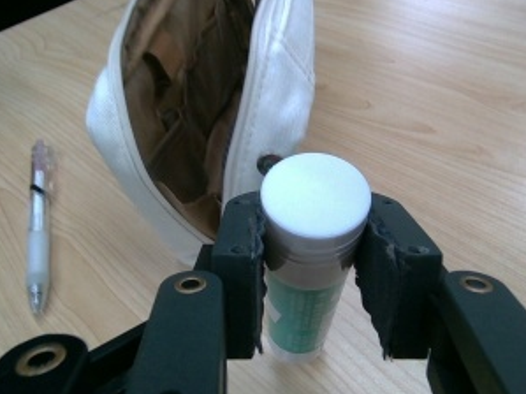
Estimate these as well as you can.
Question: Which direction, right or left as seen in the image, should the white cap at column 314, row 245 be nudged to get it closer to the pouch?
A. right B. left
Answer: B

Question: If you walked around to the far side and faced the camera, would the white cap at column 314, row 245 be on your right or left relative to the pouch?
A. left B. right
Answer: A

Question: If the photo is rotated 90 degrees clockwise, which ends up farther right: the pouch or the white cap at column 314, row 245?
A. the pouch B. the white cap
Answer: A

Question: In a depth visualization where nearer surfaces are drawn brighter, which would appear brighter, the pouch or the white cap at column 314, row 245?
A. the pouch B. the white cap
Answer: B

